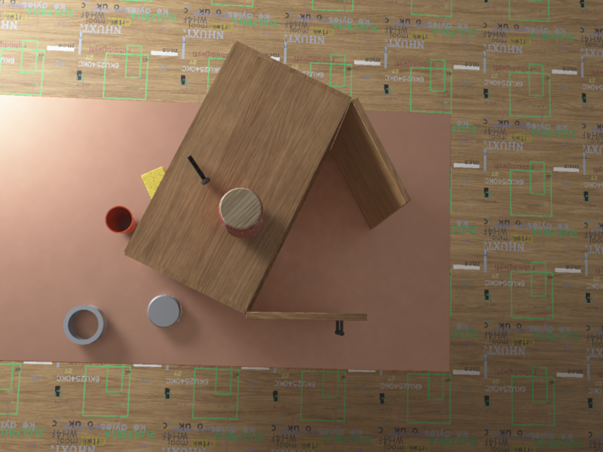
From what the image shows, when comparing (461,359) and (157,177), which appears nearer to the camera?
(157,177)

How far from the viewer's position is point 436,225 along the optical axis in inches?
75.95

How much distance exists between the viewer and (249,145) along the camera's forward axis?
1.443 meters

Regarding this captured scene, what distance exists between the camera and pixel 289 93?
146.1cm

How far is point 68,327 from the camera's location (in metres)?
1.806

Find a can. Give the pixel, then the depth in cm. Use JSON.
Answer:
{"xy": [164, 311], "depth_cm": 182.8}

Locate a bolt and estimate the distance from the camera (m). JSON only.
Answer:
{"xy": [198, 170], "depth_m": 1.418}

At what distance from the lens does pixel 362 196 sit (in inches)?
71.06

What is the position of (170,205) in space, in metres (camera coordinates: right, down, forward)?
(-0.259, -0.041, 1.420)

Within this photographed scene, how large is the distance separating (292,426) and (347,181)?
3.265 feet

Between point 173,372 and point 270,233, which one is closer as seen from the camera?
point 270,233

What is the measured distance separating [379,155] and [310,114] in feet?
0.539

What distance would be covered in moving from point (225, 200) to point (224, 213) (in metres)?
0.023

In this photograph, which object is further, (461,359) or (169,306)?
(461,359)

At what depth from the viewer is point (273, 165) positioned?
4.727 ft

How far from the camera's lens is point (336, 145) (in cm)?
181.2

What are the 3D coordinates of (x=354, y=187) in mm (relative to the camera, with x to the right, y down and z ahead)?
(137, -98, 1849)

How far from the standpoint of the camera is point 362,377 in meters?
2.499

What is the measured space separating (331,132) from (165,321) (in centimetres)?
70.0
